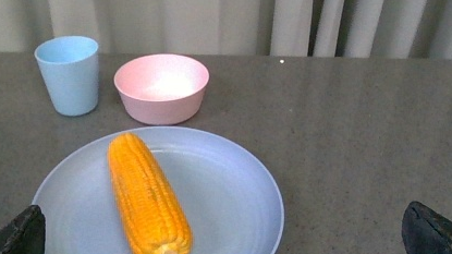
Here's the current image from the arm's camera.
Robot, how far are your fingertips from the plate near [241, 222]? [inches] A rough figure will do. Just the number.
12
